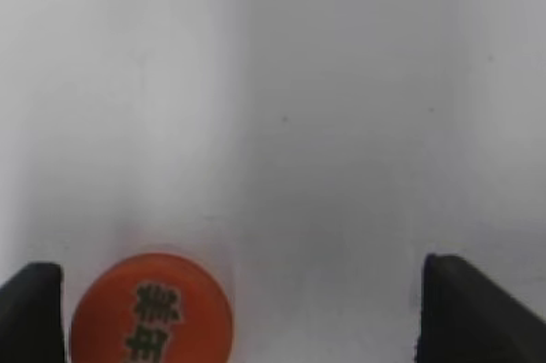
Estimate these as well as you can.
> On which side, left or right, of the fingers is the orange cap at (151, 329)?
Should be left.
